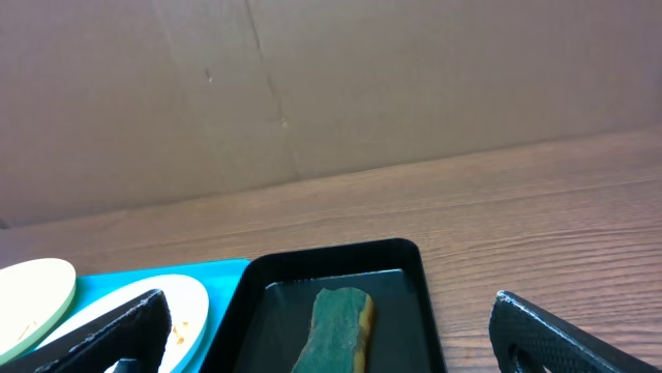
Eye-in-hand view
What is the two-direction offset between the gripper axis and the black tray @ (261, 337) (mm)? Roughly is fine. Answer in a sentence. The sideways and vertical offset from the gripper's axis to the black tray @ (261, 337) is 65 millimetres to the left and 195 millimetres down.
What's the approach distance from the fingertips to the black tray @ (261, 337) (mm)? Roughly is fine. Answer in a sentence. For the fingertips to be even with the black tray, the arm must advance 160 millimetres.
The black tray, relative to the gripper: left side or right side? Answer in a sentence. To line up with the black tray, the gripper must shift left.
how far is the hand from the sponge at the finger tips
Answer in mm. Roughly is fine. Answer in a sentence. From the end effector fingertips to the sponge it is 193 millimetres.
